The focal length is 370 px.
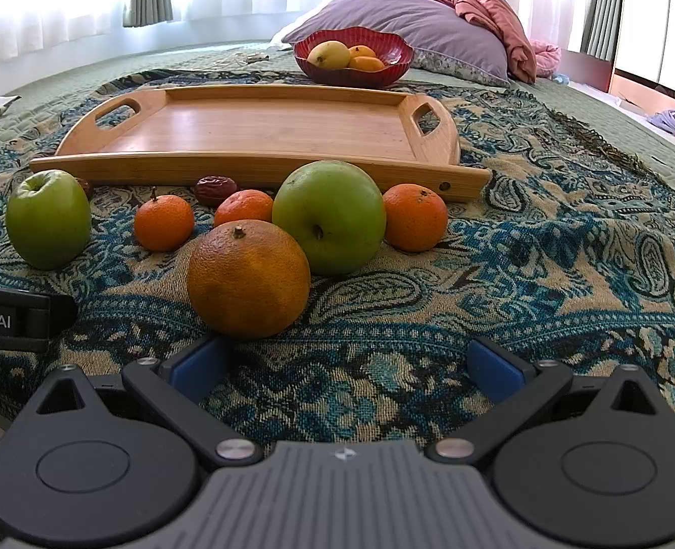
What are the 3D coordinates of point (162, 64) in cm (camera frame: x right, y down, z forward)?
(-54.0, -62.7, 92.3)

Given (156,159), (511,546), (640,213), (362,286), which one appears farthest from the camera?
(640,213)

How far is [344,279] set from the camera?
180 mm

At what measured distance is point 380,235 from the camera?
6.95 inches

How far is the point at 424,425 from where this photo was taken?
12.1cm

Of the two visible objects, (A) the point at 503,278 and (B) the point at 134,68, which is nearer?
(A) the point at 503,278

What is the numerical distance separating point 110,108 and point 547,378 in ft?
1.471

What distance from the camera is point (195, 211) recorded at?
0.226 metres

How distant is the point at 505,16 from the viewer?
860 millimetres

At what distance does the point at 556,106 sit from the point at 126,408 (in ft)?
2.967

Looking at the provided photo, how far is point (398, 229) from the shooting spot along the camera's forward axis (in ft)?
0.638

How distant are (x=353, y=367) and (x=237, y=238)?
6.6cm

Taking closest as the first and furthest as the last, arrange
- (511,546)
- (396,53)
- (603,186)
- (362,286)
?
(511,546), (362,286), (603,186), (396,53)

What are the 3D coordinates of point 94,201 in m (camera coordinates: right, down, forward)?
(-0.181, -0.051, 0.233)

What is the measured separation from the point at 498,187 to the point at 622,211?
5.26 inches

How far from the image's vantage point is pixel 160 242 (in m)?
0.188

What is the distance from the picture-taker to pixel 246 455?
58 millimetres

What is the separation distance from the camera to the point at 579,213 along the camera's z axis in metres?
0.240

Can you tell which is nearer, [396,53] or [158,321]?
[158,321]

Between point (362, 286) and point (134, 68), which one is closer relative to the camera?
point (362, 286)

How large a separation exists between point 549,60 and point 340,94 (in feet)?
4.014

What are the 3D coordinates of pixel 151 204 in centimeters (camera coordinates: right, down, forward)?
(-10.5, -3.8, 19.0)

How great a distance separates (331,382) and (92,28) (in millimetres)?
1812
